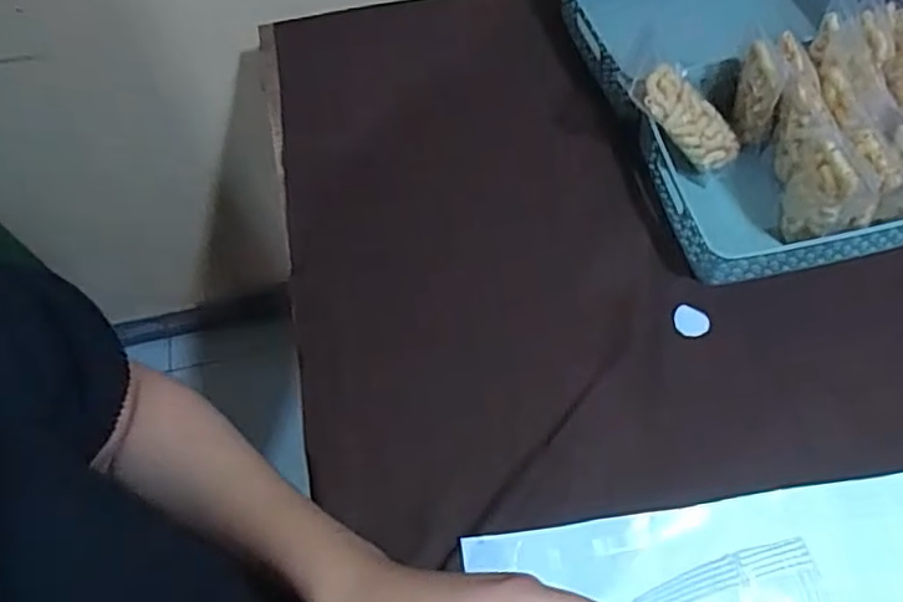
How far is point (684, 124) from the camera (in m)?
0.734
